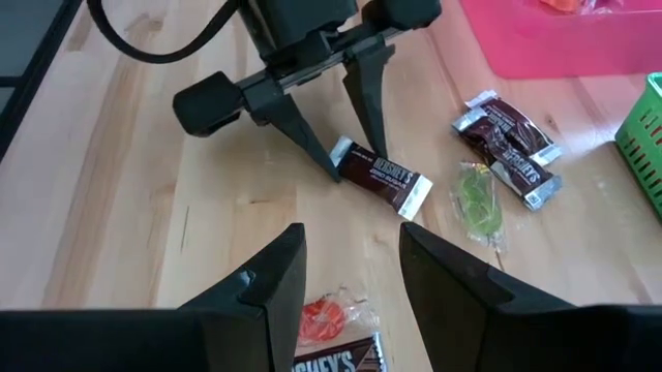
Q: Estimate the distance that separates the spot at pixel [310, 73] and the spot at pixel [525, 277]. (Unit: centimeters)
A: About 19.5 centimeters.
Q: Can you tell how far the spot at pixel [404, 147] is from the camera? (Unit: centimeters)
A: About 26.8 centimeters.
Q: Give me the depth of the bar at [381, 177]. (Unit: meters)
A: About 0.240 meters.
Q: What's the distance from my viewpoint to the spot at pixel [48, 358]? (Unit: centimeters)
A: About 3.6 centimeters.
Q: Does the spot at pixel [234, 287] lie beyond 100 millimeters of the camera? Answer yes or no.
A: No.
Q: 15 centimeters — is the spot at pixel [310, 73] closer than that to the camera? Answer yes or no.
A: No.
